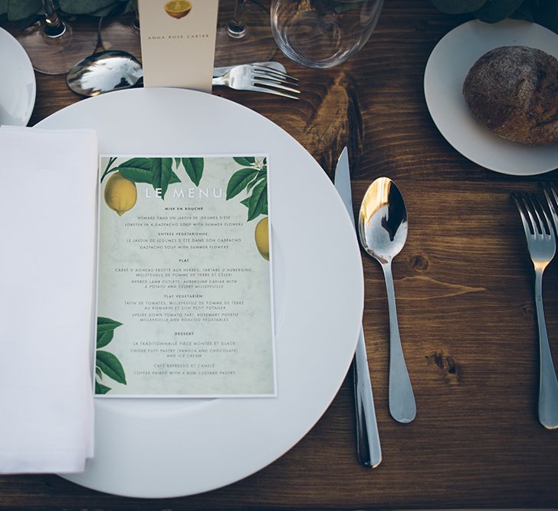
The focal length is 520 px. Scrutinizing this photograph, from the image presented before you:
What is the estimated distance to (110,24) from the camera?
649mm

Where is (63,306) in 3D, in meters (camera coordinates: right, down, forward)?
(-0.19, 0.05, 0.47)

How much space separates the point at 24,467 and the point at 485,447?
16.8 inches

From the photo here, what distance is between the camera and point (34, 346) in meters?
0.46

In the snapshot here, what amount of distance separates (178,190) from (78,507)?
316 mm

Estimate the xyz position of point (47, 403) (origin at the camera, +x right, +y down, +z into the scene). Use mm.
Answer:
(-194, 124, 441)

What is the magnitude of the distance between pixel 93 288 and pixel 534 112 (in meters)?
0.50

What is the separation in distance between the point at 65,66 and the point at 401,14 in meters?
0.43

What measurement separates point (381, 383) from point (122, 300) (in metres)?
0.27

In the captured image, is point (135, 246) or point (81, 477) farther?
point (135, 246)

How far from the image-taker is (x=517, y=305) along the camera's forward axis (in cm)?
58

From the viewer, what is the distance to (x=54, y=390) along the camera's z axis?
1.46 ft

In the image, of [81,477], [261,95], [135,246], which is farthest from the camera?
[261,95]

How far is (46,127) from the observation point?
1.76ft

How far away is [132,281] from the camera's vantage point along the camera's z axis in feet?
1.69

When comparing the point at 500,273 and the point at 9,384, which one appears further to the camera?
the point at 500,273

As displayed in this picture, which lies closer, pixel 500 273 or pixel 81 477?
pixel 81 477

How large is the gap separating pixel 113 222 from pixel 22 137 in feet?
0.38

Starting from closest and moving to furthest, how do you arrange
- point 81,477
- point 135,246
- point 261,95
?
point 81,477, point 135,246, point 261,95

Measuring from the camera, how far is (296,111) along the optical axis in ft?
2.07

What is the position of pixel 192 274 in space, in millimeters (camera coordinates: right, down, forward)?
(-86, 19, 521)

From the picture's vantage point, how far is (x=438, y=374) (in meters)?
0.55

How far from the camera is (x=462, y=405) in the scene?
542 mm
